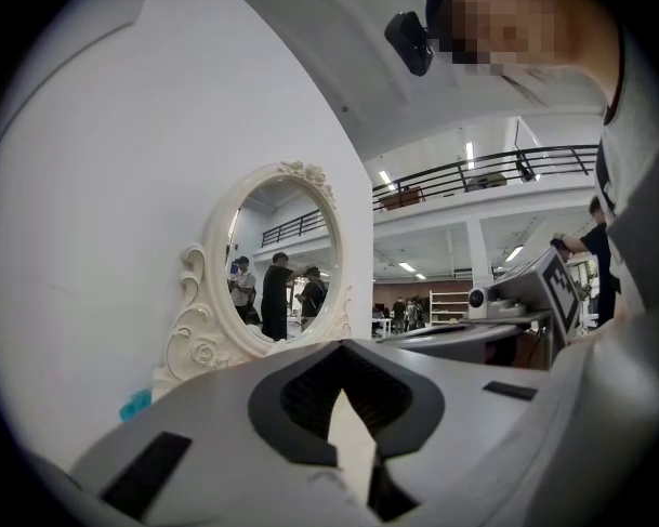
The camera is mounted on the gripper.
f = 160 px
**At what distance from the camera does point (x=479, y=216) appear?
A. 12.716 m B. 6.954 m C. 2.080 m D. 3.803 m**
C

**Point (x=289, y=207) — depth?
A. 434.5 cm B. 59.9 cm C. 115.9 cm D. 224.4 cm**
B

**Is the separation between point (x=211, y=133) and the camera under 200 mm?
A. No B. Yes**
A

